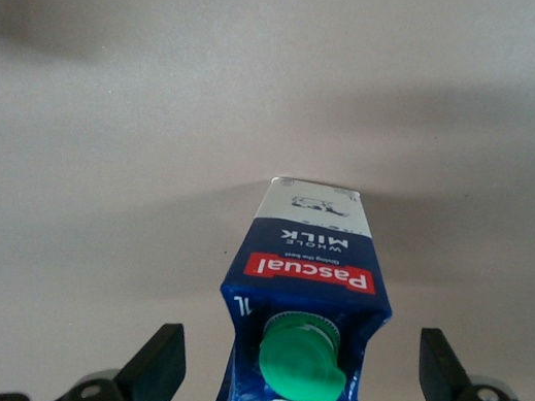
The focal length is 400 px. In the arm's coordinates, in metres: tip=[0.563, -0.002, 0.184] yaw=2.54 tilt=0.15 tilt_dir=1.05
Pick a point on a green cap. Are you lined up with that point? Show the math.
Green cap: pixel (300, 342)
Where the gripper would land: (302, 349)
Error right in the image: about 0.000 m
Error up in the image: about 0.012 m
Image right, in the arm's axes = (cos(yaw), sin(yaw)) = (cos(2.54), sin(2.54)) = (-0.824, 0.566)
Image up, in the arm's axes = (-sin(yaw), cos(yaw)) = (-0.566, -0.824)
Move = error right * image right + error up * image up = 0.000 * (-0.824, 0.566) + 0.012 * (-0.566, -0.824) = (-0.007, -0.010) m
Target = tip + move = (0.563, -0.002) + (-0.007, -0.010) = (0.556, -0.012) m
Distance to move = sqrt((-0.007)^2 + (-0.010)^2) = 0.012 m
Lined up (within 0.02 m)? 0.012 < 0.02, so yes
